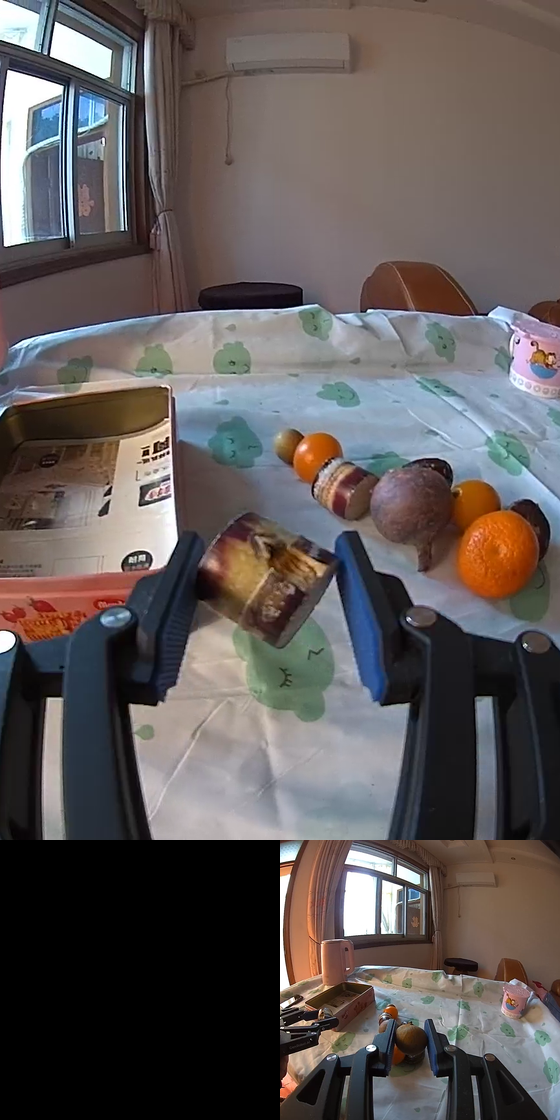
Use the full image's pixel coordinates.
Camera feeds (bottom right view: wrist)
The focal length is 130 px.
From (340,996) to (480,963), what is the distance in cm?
245.9

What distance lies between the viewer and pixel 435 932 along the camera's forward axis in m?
2.402

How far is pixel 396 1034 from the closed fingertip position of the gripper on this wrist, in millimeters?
32

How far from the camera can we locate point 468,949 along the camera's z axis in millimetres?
2444

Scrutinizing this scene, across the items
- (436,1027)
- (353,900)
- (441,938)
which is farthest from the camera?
(441,938)

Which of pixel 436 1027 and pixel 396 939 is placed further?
pixel 396 939

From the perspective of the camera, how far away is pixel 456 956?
2.611 m

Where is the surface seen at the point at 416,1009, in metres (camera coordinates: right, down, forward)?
(-0.010, 0.086, 0.384)

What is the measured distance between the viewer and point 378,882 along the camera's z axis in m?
1.346

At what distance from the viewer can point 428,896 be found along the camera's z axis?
2181mm

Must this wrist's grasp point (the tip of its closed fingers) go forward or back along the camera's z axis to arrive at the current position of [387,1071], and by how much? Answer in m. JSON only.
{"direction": "back", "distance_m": 0.067}

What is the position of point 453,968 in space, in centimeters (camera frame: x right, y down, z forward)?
(65.1, -22.8, 252.8)

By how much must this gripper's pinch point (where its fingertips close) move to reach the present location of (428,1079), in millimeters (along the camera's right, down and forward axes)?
(27, 115, 43)

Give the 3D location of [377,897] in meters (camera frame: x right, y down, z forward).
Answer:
(-0.533, -1.094, 1.431)

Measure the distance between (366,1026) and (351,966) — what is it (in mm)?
377

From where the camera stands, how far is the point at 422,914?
2292 millimetres

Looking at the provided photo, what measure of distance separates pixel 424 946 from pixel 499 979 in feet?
4.679

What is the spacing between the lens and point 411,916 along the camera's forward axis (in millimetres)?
2080

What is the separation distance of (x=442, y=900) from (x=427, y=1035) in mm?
2769

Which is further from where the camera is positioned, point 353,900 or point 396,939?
point 396,939

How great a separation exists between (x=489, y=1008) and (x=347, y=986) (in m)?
0.524

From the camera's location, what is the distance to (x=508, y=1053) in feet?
0.680

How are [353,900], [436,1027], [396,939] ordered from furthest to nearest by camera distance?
[396,939]
[353,900]
[436,1027]

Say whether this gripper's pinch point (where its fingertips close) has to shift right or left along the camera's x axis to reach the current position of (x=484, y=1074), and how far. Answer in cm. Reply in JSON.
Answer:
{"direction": "right", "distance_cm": 4.7}

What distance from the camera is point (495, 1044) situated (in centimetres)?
24.2

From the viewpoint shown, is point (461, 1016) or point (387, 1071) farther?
point (461, 1016)

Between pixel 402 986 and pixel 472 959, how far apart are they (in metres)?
2.230
